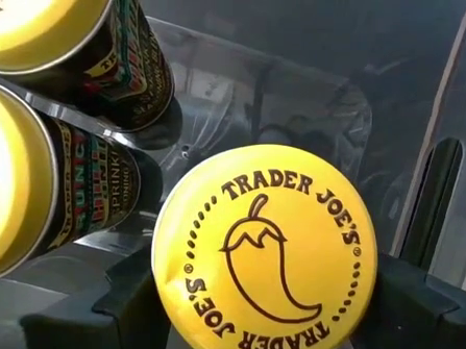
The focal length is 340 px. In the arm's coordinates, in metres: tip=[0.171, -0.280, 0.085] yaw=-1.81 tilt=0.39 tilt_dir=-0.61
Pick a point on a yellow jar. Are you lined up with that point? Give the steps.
Yellow jar: pixel (264, 259)
Going straight down, the gripper lands at: (251, 249)
Error right in the picture ~ -0.007 m (measured in the arm's xy plane; from this camera angle, the point appears right of the landing spot)
Error up in the picture ~ 0.004 m
Picture right, in the arm's axes = (cos(yaw), sin(yaw)) = (cos(-1.81), sin(-1.81)) = (-0.237, -0.972)
Picture up, in the arm's axes = (-sin(yaw), cos(yaw)) = (0.972, -0.237)
Move = error right * picture right + error up * picture up = -0.007 * (-0.237, -0.972) + 0.004 * (0.972, -0.237) = (0.006, 0.006) m
Goal = tip + move = (0.171, -0.280) + (0.006, 0.006) = (0.177, -0.274) m
Distance to move = sqrt(0.006**2 + 0.006**2) = 0.008 m
Lined up (within 0.02 m)? 0.008 < 0.02, so yes
